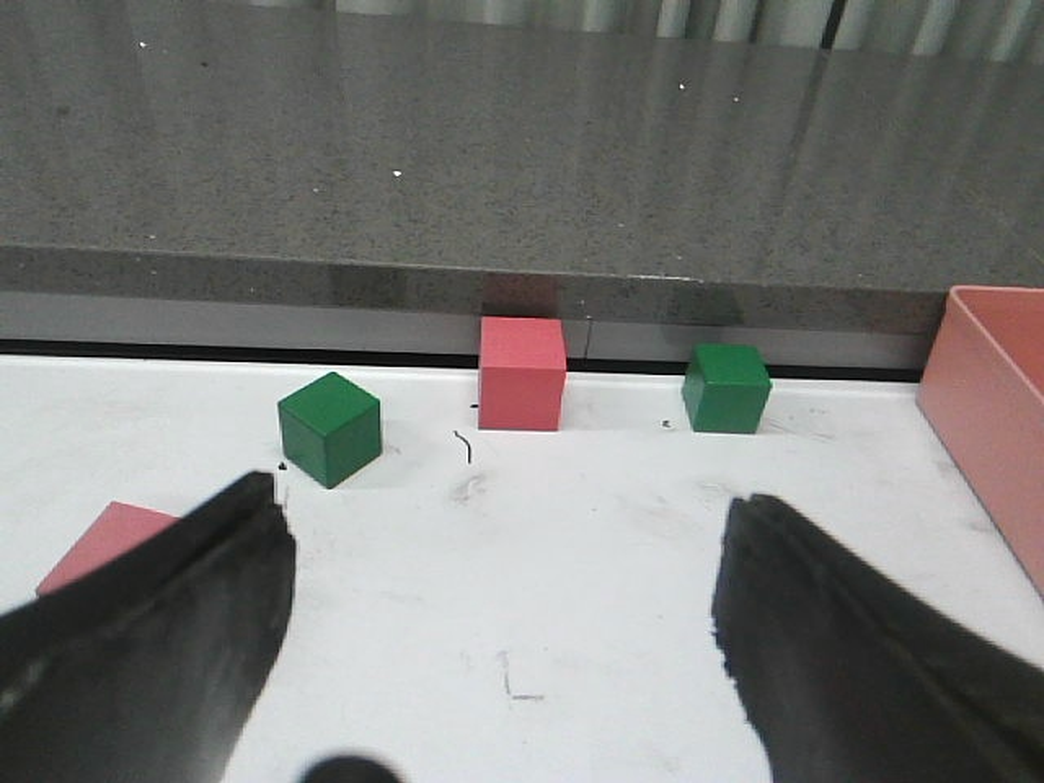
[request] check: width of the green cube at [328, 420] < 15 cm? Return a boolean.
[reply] True
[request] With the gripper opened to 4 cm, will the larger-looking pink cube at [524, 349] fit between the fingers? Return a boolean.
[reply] False
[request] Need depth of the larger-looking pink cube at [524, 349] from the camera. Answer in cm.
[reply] 56.2 cm.
